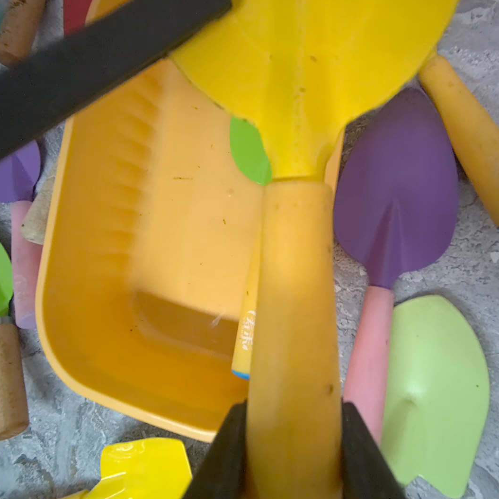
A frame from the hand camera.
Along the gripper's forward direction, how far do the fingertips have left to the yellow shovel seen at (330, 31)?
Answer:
3.7 cm
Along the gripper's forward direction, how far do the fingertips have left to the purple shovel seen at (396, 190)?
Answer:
12.9 cm
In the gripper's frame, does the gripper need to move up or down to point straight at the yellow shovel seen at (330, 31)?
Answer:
up
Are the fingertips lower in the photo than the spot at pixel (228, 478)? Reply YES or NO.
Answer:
NO
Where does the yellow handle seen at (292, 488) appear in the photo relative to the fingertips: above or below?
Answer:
below
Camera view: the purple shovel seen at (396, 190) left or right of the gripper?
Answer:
right
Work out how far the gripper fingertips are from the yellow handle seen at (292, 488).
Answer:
2.8 cm
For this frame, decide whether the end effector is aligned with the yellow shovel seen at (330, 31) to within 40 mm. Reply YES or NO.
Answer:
NO
